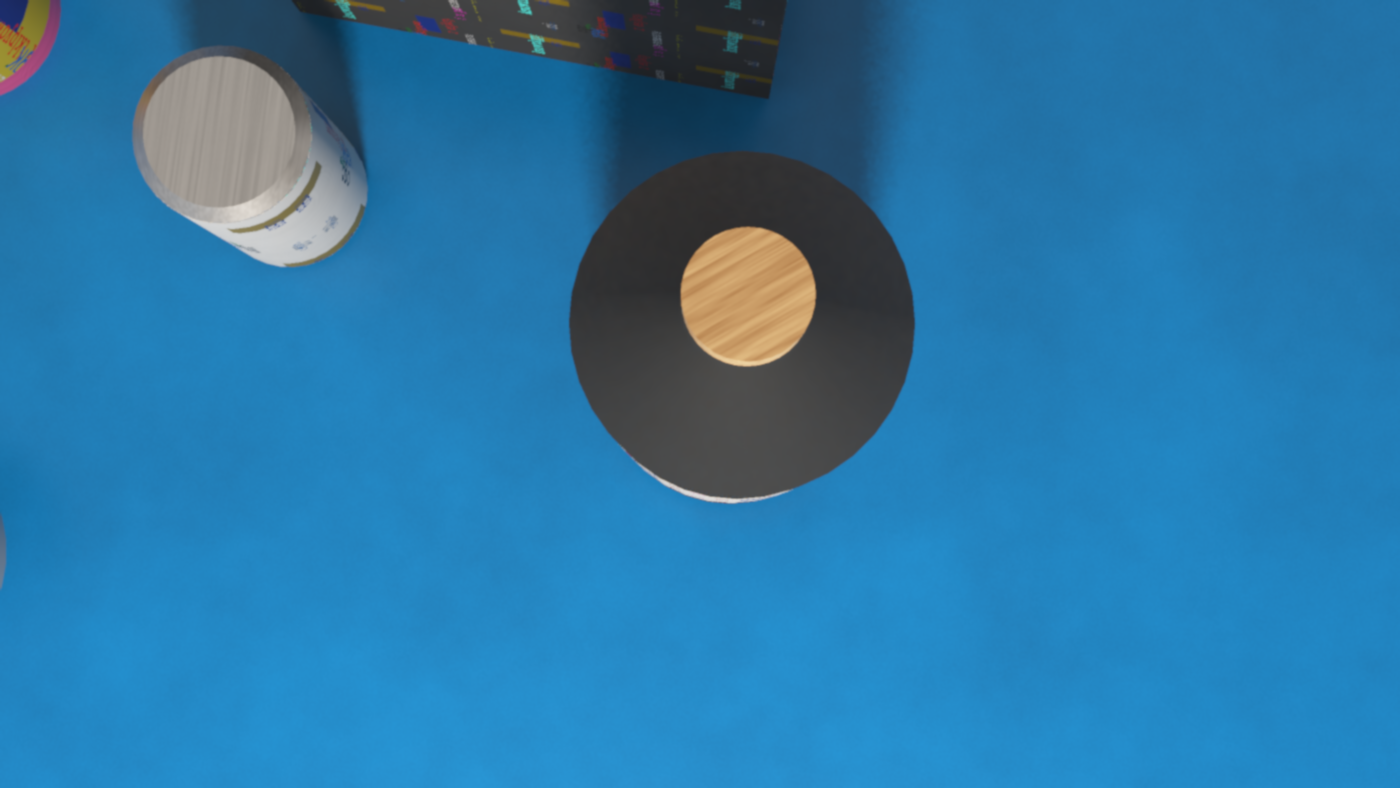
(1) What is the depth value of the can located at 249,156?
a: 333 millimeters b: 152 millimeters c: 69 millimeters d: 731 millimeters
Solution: d
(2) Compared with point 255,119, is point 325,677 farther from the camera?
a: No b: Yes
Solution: b
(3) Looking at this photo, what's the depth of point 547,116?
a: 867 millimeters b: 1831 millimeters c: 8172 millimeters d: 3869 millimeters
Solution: a
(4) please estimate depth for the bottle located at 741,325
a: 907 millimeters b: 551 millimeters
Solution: b
